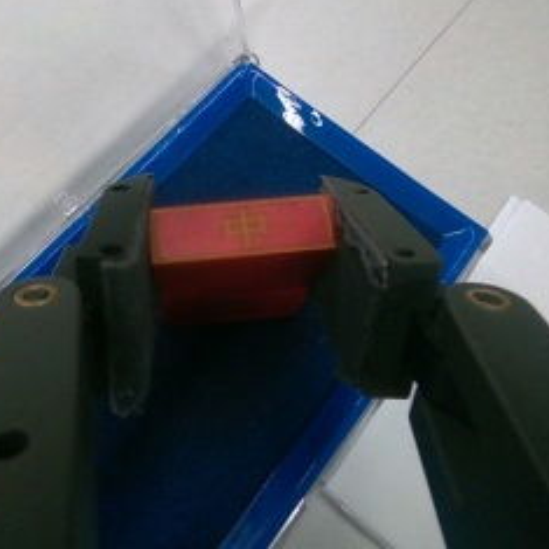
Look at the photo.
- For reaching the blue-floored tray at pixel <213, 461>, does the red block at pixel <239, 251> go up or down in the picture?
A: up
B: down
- B
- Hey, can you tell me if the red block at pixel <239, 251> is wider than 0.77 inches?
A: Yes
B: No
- A
